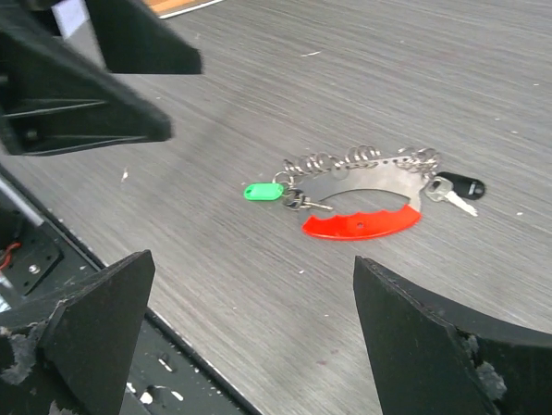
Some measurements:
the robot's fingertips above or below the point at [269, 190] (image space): below
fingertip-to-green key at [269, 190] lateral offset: right: 15 millimeters
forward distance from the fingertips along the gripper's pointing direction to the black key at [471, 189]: 169 millimeters
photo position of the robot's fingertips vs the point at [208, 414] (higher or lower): higher
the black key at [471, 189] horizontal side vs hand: right
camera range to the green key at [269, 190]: 403 millimeters
